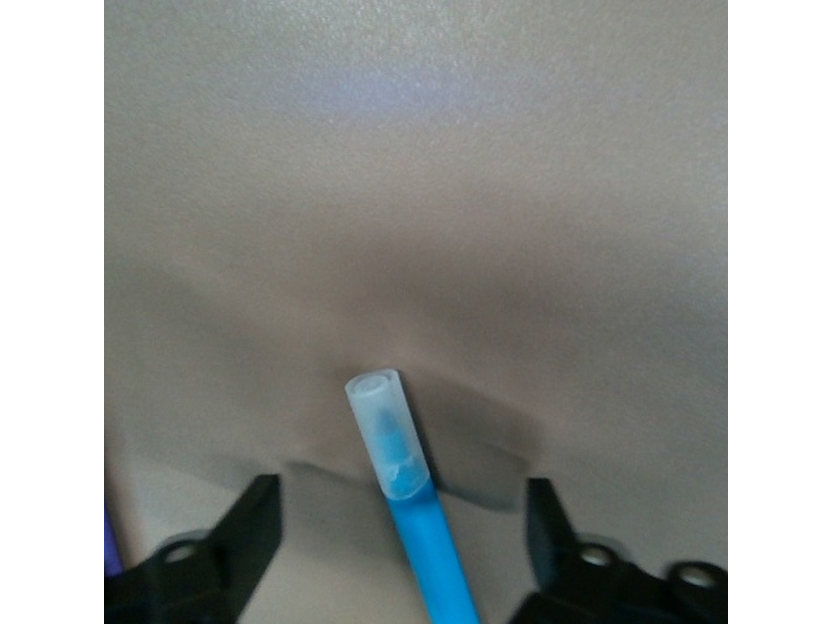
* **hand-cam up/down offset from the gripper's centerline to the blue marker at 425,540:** down: 0.7 cm
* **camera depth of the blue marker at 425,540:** 15.1 cm
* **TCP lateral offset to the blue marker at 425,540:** right: 0.6 cm
